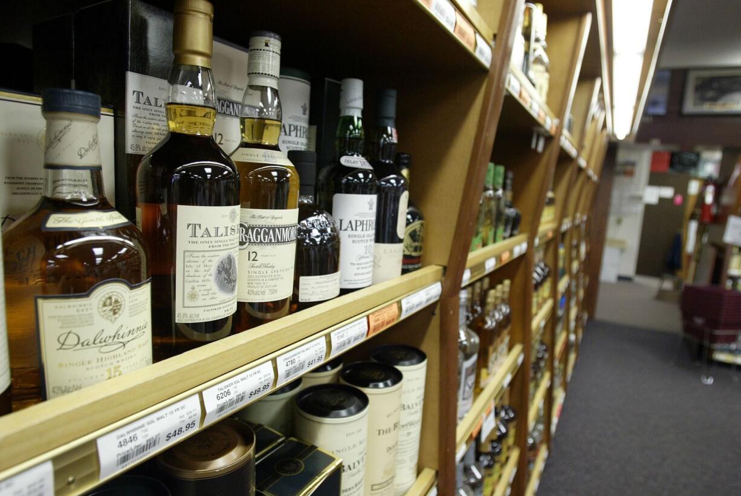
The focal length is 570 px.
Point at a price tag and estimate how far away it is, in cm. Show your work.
Position in the image: (147, 436)
Endpoints: (99, 461), (200, 406)
Apparent span = sqrt((200 - 99)^2 + (461 - 406)^2) = 115 px
Physical span: about 7.1 cm
Distance = focal length * physical span / apparent span = 570 * 7.1 / 115 = 35.2 cm
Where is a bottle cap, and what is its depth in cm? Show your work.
Position in the image: (71, 101)
Endpoints: (42, 97), (99, 104)
Apparent span = sqrt((99 - 42)^2 + (104 - 97)^2) = 57 px
Physical span: about 3.6 cm
Distance = focal length * physical span / apparent span = 570 * 3.6 / 57 = 36.0 cm
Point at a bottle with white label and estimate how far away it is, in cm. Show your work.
Position in the image: (265, 193)
Endpoints: (262, 31), (265, 322)
Apparent span = sqrt((265 - 262)^2 + (322 - 31)^2) = 291 px
Physical span: about 25.1 cm
Distance = focal length * physical span / apparent span = 570 * 25.1 / 291 = 49.2 cm
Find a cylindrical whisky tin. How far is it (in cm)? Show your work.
Position in the image: (294, 109)
Endpoints: (294, 69), (294, 149)
Apparent span = 149 - 69 = 80 px
Physical span: about 9.1 cm
Distance = focal length * physical span / apparent span = 570 * 9.1 / 80 = 64.8 cm
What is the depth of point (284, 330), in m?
0.47
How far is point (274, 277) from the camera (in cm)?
49.8
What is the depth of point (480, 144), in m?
0.79
